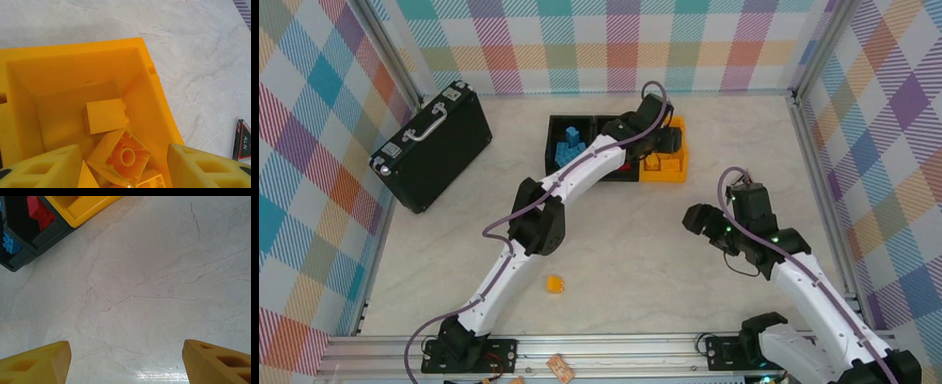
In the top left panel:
Please give the horizontal and the vertical move that line up the jaws with the yellow container at (23, 63). Measure in cm.
left: 7.4; up: 4.4

The yellow legos at (105, 115): how far in front of the fingers, along the direction the hand points? Measure in cm.
6.2

Which direction and how far sideways to align the fingertips with the yellow legos at (105, 115)? Measure in cm.
left: 1.8

Along the approach vector, what's the offset from the TCP to the yellow container at (23, 63)? Measure in cm.
4.4

